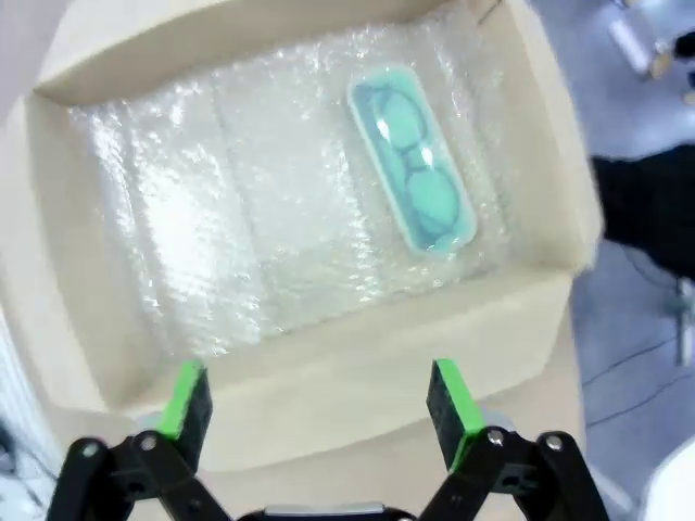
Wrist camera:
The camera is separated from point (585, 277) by 1.265 m.
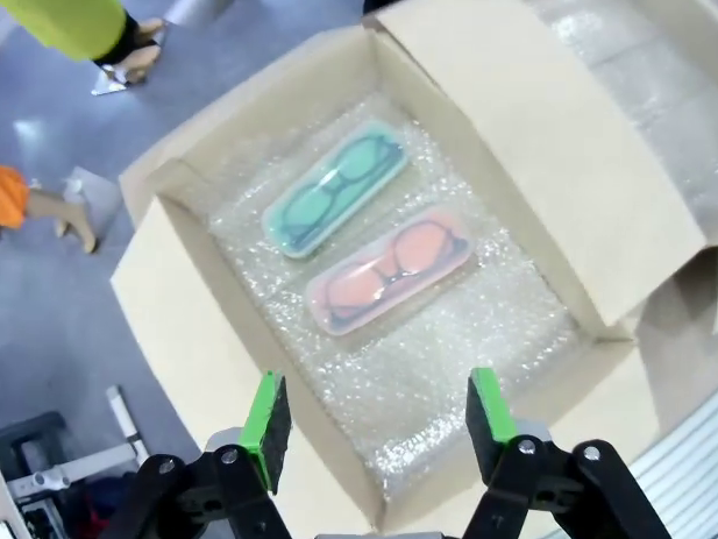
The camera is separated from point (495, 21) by 0.341 m.
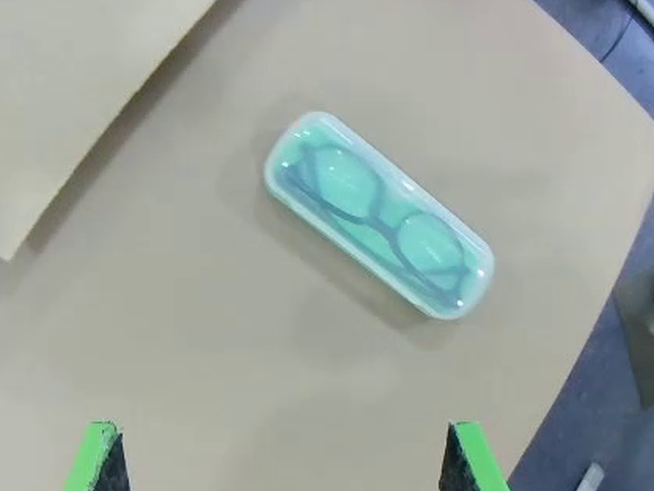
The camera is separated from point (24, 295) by 0.312 m.
